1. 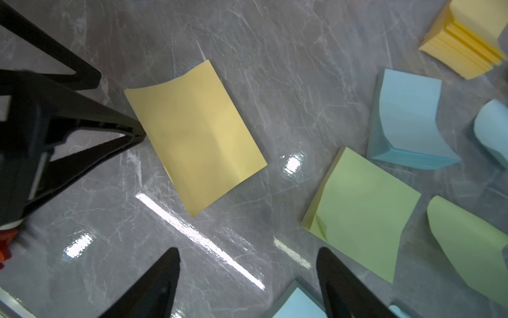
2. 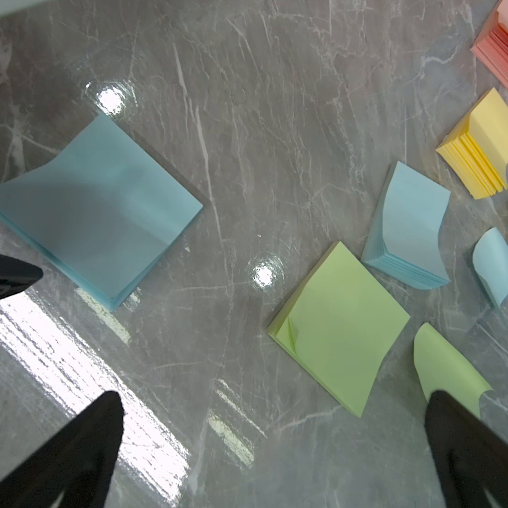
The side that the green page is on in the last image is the right.
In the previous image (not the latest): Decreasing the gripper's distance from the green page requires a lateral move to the right.
